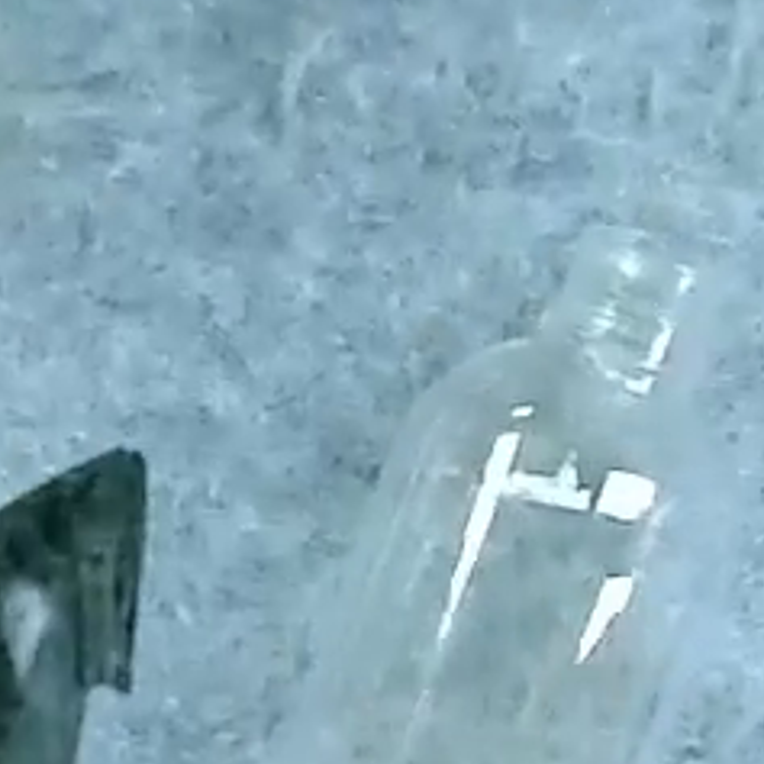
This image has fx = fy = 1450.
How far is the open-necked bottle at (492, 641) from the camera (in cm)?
19.6
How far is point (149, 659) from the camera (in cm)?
19.2
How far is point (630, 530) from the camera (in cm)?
18.8
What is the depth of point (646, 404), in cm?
18.5
